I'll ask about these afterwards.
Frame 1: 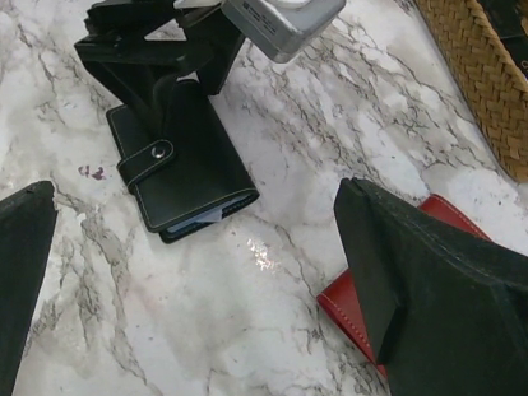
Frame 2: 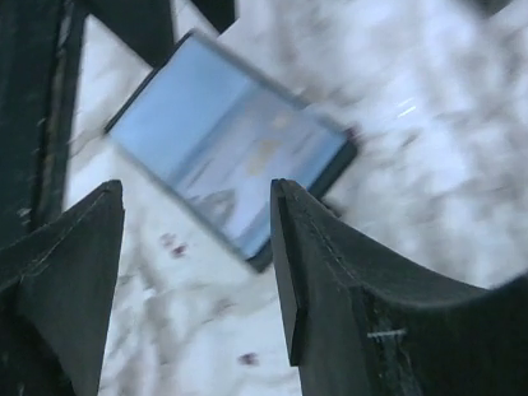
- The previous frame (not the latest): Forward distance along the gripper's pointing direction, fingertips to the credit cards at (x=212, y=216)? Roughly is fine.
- approximately 0.09 m
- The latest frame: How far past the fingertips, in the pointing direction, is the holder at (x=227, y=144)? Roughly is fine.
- approximately 0.12 m
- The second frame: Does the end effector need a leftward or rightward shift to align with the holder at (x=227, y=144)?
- right
